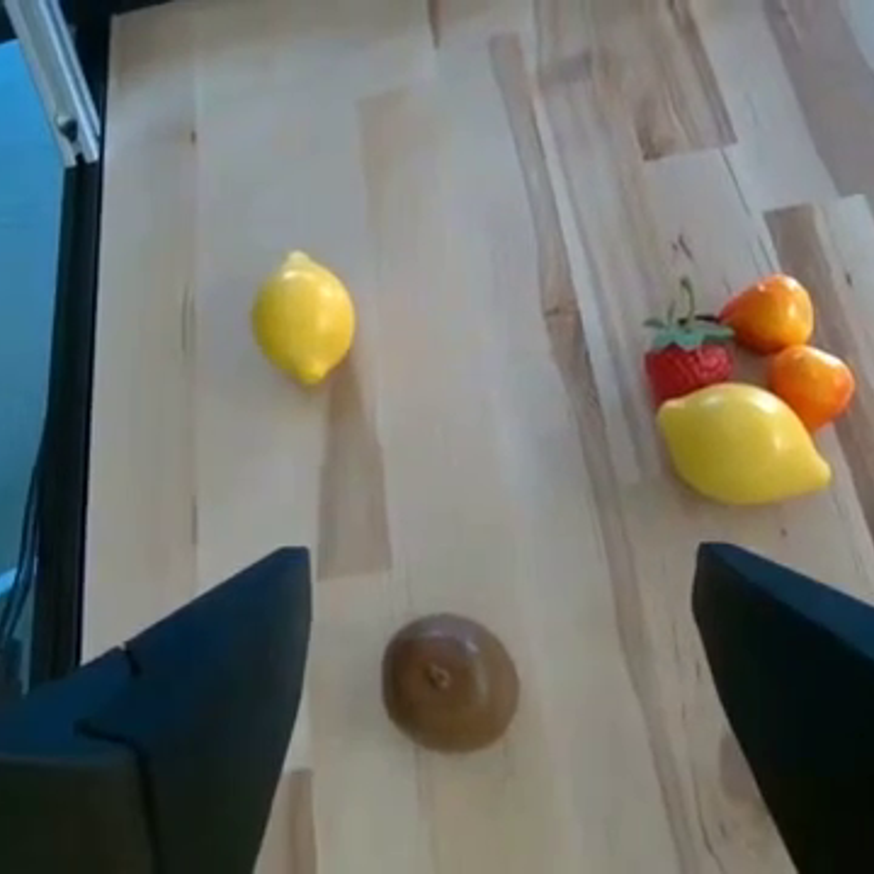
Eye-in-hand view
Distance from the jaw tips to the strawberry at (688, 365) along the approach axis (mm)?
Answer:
The strawberry at (688, 365): 192 mm.
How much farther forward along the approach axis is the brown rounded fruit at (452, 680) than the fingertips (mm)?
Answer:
123 mm forward.
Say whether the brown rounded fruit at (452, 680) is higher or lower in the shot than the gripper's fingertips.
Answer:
The brown rounded fruit at (452, 680) is lower in the shot.
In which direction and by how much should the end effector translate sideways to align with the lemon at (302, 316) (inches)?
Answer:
Should be 2.7 in left.
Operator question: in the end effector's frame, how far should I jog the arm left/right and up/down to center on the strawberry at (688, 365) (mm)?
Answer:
Go 82 mm right and 24 mm down.
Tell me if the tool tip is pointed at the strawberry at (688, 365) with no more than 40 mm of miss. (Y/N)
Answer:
N.
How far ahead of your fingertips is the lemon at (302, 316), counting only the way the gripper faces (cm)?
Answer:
That'd be 22.1 cm.
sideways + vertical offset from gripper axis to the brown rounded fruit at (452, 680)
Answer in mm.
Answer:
Go 7 mm left and 115 mm down.
